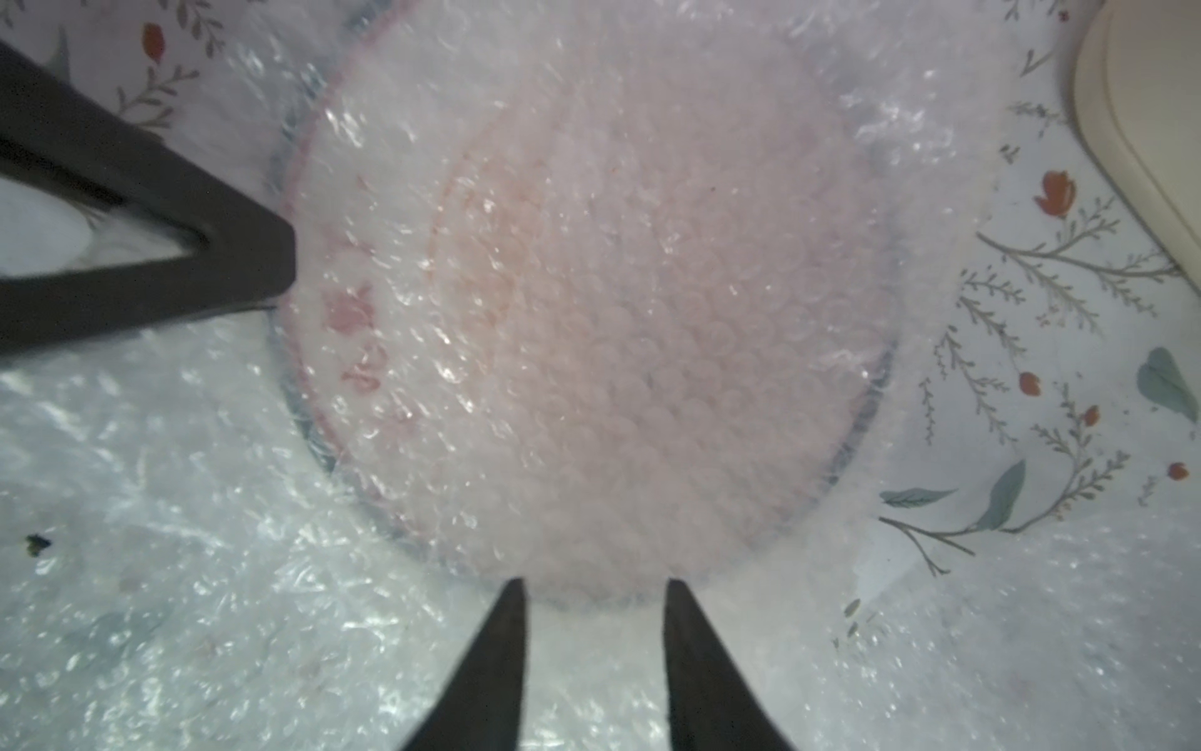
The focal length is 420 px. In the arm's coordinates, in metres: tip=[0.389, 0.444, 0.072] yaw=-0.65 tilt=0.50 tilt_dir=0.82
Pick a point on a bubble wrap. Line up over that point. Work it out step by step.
Bubble wrap: at (631, 214)
Spot straight below the gripper: (589, 536)
Gap right in the image ≈ 0.012 m
Gap up in the image ≈ 0.098 m
Image right, in the arm's axes = (cos(yaw), sin(yaw)) = (cos(-0.65), sin(-0.65)) = (0.796, -0.605)
Image up, in the arm's axes = (-sin(yaw), cos(yaw)) = (0.605, 0.796)
Move = gap right × image right + gap up × image up = 0.012 × (0.796, -0.605) + 0.098 × (0.605, 0.796) = (0.069, 0.071) m
New position = tip + move = (0.389, 0.444) + (0.069, 0.071) = (0.458, 0.515) m
Length of the move = √(0.069² + 0.071²) = 0.099 m
Lined up to begin with (within 0.02 m)? 0.099 ≥ 0.02, so no
